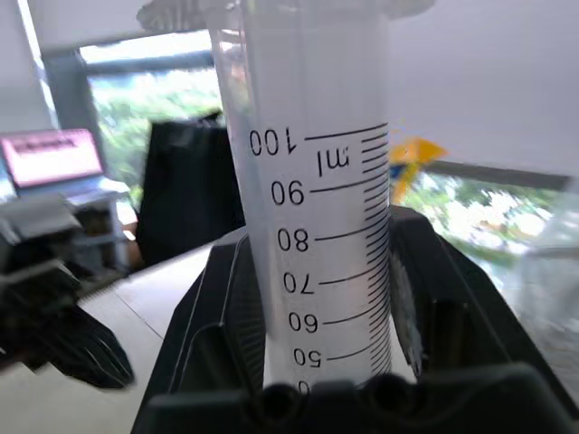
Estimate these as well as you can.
| lens-to-surface at (314, 319) distance (centimeters) | 8 |
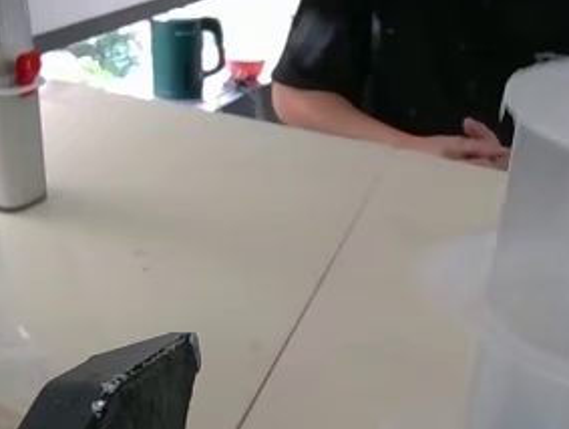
| lens-to-surface at (35, 220) distance (centimeters) | 60 |
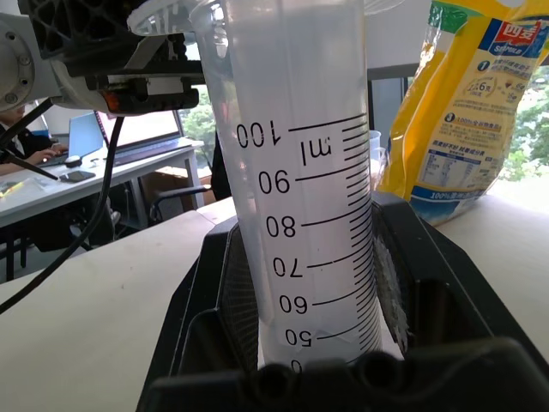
| lens-to-surface at (260, 202) distance (centimeters) | 7 |
